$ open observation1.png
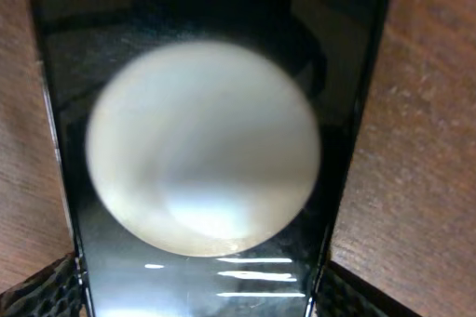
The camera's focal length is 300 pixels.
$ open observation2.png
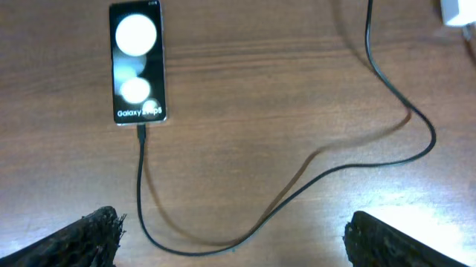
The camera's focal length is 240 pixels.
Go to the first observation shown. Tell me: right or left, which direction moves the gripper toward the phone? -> left
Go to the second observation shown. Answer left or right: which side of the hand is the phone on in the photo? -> left
